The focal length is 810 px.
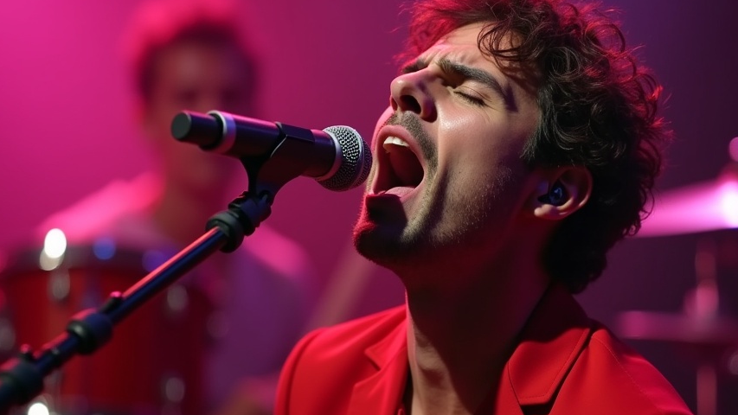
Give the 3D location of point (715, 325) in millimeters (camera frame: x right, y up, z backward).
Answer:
(1443, -491, -3340)

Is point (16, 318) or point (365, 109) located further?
point (365, 109)

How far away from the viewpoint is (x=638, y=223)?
7.68 feet

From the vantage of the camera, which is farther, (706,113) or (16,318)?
(706,113)

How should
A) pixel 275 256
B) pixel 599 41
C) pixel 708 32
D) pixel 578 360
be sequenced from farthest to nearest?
pixel 275 256, pixel 708 32, pixel 599 41, pixel 578 360

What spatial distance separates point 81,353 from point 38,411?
5.81 feet

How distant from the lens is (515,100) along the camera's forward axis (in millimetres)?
2021

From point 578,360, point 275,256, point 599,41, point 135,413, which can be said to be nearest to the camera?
point 578,360

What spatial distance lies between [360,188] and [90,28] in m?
1.81

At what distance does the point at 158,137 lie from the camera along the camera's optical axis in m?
4.31

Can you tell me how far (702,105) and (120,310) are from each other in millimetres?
3271

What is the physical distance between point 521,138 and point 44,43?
135 inches

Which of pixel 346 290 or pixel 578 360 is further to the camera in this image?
pixel 346 290

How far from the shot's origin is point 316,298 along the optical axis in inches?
168

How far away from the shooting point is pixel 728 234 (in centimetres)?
381

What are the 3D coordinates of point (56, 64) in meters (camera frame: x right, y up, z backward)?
(-1.75, 0.80, -4.52)

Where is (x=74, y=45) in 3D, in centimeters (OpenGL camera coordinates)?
(-165, 91, -452)

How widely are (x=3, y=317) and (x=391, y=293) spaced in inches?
74.6

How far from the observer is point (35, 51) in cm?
453

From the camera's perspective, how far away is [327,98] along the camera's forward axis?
4235mm

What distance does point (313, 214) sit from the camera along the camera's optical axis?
427 centimetres

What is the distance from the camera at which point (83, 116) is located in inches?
177

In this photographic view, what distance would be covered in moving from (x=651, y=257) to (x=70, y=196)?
10.3 feet
